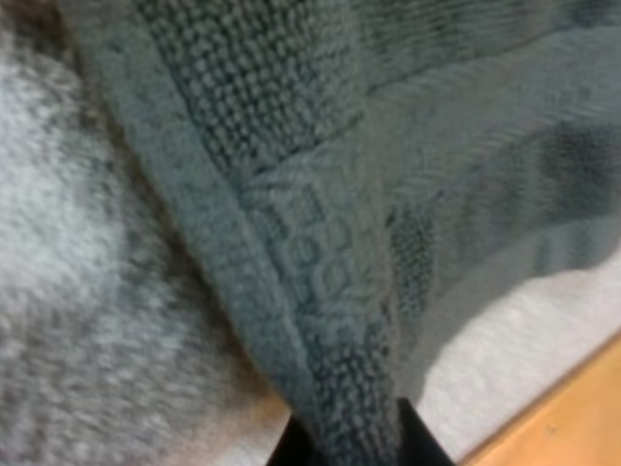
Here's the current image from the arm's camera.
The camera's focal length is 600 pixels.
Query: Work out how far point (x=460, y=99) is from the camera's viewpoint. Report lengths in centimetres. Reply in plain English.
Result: Roughly 13.7 cm from the viewpoint.
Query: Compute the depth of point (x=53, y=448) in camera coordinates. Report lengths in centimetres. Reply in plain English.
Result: It's about 10.8 cm away.
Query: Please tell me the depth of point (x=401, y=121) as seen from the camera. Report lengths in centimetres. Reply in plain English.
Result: About 12.7 cm from the camera.
